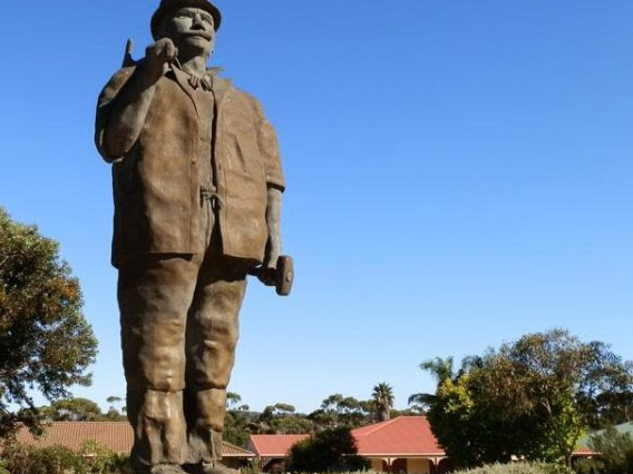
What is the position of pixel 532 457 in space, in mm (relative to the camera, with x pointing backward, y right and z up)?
(-26661, 7890, -8112)

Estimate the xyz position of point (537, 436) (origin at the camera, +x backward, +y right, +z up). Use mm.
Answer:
(-26558, 8050, -7298)

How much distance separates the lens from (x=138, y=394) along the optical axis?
544 centimetres

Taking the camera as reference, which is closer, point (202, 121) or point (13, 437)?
point (202, 121)

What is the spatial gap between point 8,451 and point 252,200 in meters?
14.0

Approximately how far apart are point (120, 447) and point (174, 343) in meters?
30.0

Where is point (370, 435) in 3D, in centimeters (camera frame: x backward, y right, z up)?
(-3816, 286, -1055)

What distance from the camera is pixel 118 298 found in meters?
5.81

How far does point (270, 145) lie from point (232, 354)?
76.5 inches

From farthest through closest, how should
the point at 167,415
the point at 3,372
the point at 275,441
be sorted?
the point at 275,441, the point at 3,372, the point at 167,415

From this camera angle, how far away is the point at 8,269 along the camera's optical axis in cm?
1555

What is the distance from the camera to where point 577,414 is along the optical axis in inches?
1029

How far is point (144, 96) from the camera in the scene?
5.67m

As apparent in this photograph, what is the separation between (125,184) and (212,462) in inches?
95.1

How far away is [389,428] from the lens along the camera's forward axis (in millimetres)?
40002

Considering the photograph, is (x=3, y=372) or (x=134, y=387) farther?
(x=3, y=372)

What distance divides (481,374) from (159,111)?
2345cm

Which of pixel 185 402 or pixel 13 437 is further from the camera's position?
pixel 13 437

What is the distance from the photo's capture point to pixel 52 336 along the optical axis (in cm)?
1559

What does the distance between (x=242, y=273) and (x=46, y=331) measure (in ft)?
35.7

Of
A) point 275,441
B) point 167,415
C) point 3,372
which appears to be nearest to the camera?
point 167,415

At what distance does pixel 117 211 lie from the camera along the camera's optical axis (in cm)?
586

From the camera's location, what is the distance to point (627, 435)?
19502 mm
